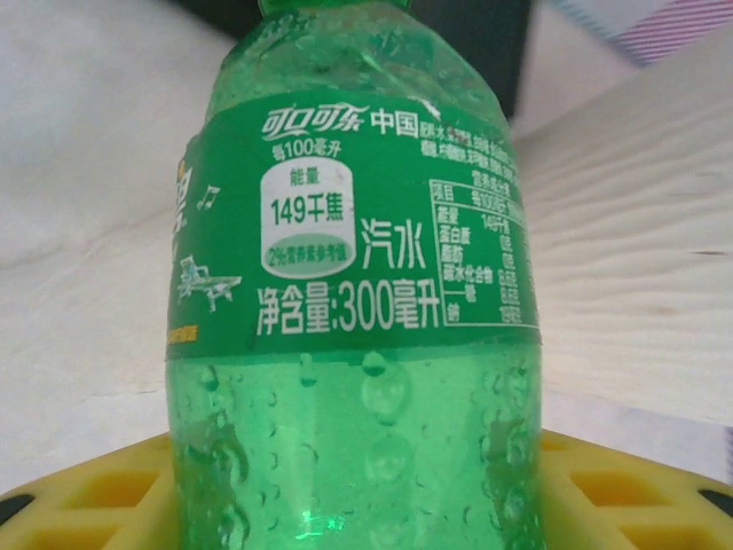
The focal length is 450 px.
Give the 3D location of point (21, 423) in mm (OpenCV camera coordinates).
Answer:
(-142, 61, 186)

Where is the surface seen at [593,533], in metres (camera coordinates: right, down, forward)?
(0.029, 0.032, 0.056)

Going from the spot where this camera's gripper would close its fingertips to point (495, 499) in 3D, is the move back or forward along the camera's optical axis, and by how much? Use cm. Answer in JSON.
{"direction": "back", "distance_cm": 4.1}

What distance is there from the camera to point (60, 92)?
20.8 centimetres

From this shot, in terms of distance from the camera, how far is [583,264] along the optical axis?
24.4 centimetres

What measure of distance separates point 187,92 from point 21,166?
0.087 meters

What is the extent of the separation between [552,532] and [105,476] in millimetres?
68

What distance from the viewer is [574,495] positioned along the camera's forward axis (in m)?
0.062

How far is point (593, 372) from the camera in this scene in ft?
0.896

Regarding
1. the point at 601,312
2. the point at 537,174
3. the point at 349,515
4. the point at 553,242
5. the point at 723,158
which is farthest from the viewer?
the point at 537,174

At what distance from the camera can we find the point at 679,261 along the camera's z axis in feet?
0.656

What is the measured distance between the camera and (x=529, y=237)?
0.914 ft

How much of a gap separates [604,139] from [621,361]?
0.405 feet

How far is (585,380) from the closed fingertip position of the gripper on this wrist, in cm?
24.4

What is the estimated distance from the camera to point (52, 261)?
0.199m

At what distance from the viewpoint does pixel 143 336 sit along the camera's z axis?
214mm

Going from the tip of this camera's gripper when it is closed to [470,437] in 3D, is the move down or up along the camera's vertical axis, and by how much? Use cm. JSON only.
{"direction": "up", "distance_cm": 1.7}

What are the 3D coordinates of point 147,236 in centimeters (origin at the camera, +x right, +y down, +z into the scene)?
(-10.4, -2.0, 22.0)

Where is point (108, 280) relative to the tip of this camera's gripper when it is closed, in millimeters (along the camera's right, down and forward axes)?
(-118, -33, 116)

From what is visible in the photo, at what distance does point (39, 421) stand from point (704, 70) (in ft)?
1.111

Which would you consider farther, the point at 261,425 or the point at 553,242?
the point at 553,242

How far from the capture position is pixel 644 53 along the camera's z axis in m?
0.508

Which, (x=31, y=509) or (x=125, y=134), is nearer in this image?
(x=31, y=509)

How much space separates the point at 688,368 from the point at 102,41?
33.0cm

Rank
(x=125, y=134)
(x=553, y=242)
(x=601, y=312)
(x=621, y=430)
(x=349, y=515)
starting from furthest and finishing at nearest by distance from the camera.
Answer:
(x=621, y=430)
(x=553, y=242)
(x=601, y=312)
(x=125, y=134)
(x=349, y=515)

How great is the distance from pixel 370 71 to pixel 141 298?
19.4 centimetres

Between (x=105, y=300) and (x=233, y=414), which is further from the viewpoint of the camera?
(x=105, y=300)
